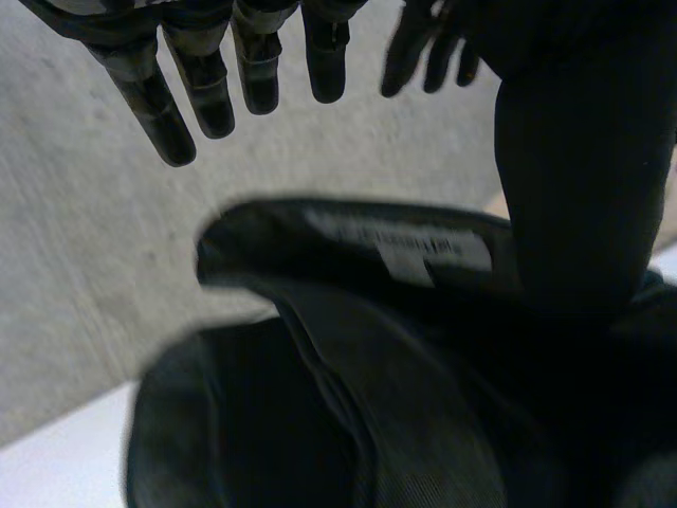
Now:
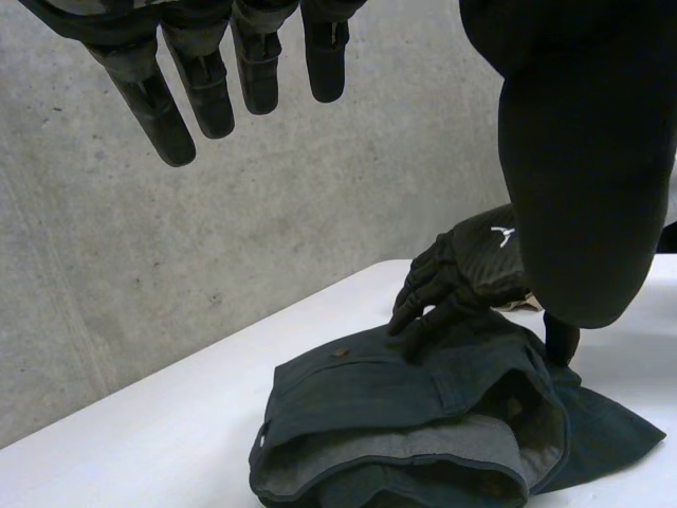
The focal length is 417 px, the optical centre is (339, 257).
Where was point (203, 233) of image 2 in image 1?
[222, 201]
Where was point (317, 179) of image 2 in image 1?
[348, 138]
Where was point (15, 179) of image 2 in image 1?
[6, 144]
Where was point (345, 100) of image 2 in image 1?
[375, 48]
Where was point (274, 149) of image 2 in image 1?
[297, 105]
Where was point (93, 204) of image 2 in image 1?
[96, 171]
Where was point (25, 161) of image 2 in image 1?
[16, 123]
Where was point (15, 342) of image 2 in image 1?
[19, 326]
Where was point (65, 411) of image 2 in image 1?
[79, 401]
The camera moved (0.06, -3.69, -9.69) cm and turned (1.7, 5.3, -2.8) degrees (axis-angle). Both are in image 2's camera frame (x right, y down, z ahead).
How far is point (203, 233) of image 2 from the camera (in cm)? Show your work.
In image 1: (222, 201)
Lens distortion: small
Corrected for the turn = (222, 201) rotated by (-1.7, -5.3, 2.8) degrees = (182, 205)
Disparity in y = 205 − 233 = -28 px
Pixels from centre = 205 − 257 = -52 px
Depth = (focal length × move down − pixels from centre × move ahead) / disparity = (417 × (-3.69) − (-52) × (-9.69)) / (-28) = (-1538.73 − 503.88) / (-28) = -2042.61 / (-28) = 73.0 cm
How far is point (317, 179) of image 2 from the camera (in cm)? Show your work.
In image 1: (348, 138)
Lens distortion: small
Corrected for the turn = (348, 138) rotated by (-1.7, -5.3, 2.8) degrees = (315, 151)
Disparity in y = 151 − 179 = -28 px
Pixels from centre = 151 − 257 = -106 px
Depth = (focal length × move down − pixels from centre × move ahead) / disparity = (417 × (-3.69) − (-106) × (-9.69)) / (-28) = (-1538.73 − 1027.14) / (-28) = -2565.87 / (-28) = 91.6 cm
